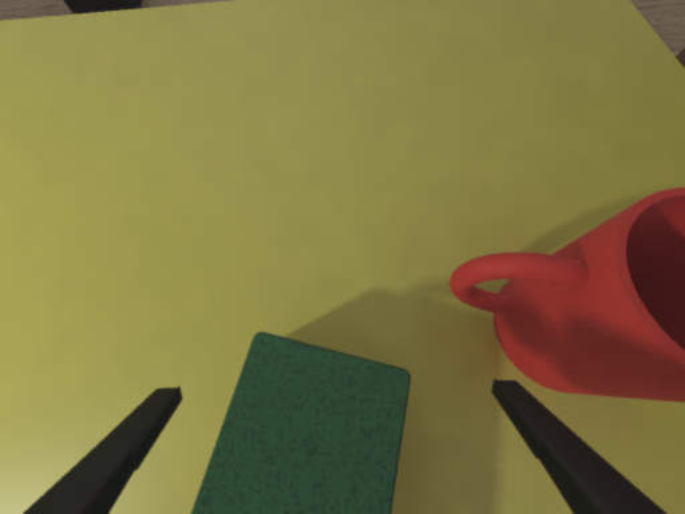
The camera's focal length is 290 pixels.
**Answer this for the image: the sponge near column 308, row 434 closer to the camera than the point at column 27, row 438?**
Yep.

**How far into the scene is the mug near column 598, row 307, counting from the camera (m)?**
0.093

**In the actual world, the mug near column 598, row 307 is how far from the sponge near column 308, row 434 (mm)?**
111

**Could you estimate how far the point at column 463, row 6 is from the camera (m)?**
0.273

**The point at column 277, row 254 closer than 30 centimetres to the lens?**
Yep.

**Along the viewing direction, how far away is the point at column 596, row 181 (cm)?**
19.4

